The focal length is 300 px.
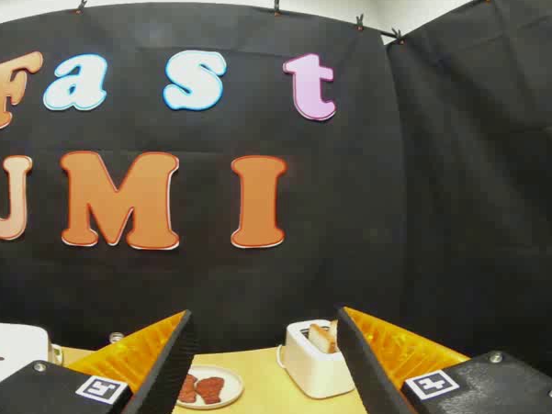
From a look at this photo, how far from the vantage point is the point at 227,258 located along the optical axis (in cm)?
83.1

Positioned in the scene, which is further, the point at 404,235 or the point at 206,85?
the point at 404,235

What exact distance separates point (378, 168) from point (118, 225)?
0.853 meters

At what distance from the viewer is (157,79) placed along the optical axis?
2.457ft

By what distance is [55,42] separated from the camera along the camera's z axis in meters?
0.630

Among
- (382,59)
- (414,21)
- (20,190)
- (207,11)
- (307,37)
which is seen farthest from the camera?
(414,21)

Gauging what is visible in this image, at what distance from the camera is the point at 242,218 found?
83.8 centimetres

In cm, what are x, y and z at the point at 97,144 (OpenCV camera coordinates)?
(-50.8, -19.3, 70.8)

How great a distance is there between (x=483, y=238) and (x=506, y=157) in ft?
0.866

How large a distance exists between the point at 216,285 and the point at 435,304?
69.5 cm

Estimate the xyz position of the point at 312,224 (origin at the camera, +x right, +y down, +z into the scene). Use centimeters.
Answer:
(11.4, 6.2, 90.3)

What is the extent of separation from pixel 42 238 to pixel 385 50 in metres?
1.485

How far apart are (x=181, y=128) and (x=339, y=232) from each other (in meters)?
0.605

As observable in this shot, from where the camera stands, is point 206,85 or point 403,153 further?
point 403,153

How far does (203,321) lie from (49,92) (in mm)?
950

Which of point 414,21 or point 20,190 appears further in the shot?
point 414,21

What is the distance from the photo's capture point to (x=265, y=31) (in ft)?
2.771

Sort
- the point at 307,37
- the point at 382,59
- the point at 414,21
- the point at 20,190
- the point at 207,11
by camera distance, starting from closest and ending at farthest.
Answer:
the point at 20,190, the point at 207,11, the point at 307,37, the point at 382,59, the point at 414,21

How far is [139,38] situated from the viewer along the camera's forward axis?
0.723 m

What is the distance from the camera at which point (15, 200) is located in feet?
2.070

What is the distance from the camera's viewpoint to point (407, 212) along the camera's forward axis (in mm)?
971

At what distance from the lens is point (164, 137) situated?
76.4 centimetres

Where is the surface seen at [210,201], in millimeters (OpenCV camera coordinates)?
(-183, -16, 811)
